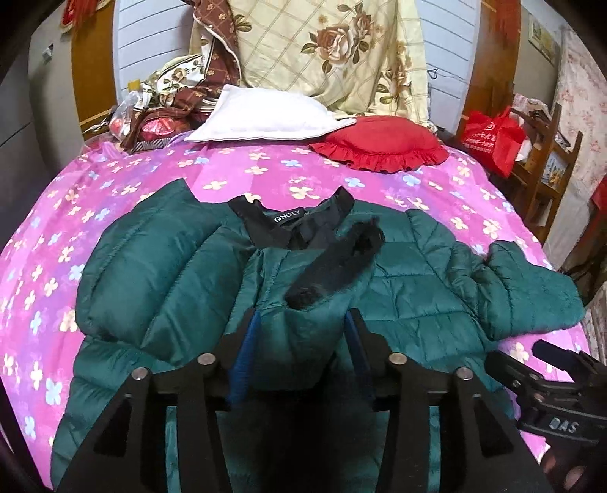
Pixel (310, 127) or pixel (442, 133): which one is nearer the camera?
pixel (310, 127)

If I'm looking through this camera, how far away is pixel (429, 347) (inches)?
7.3

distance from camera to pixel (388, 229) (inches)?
11.4

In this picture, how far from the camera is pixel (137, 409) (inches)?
1.7

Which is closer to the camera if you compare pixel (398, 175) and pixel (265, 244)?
pixel (265, 244)

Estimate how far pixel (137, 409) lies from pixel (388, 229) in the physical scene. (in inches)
11.9

